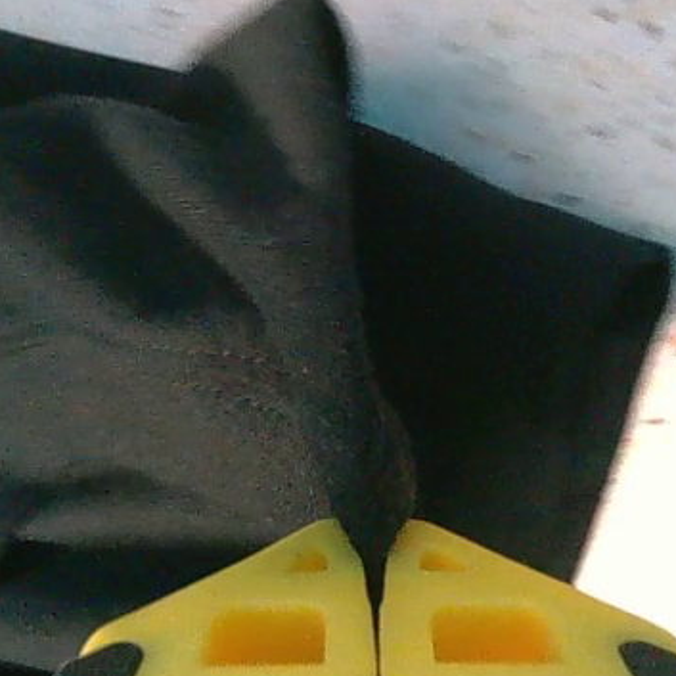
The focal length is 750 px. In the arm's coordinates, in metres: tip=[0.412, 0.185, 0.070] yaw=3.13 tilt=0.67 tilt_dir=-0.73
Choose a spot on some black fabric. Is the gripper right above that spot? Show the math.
Black fabric: at (136, 295)
Spot straight below the gripper: (510, 468)
Error right in the picture ~ -0.076 m
Error up in the picture ~ 0.030 m
Picture right, in the arm's axes = (cos(yaw), sin(yaw)) = (cos(3.13), sin(3.13)) = (-1.000, 0.012)
Picture up, in the arm's axes = (-sin(yaw), cos(yaw)) = (-0.012, -1.000)
Move = error right * picture right + error up * picture up = -0.076 * (-1.000, 0.012) + 0.030 * (-0.012, -1.000) = (0.076, -0.031) m
Target = tip + move = (0.412, 0.185) + (0.076, -0.031) = (0.488, 0.154) m
Length of the move = sqrt(0.076**2 + (-0.031)**2) = 0.082 m
Lined up (within 0.02 m)? 0.082 >= 0.02, so no
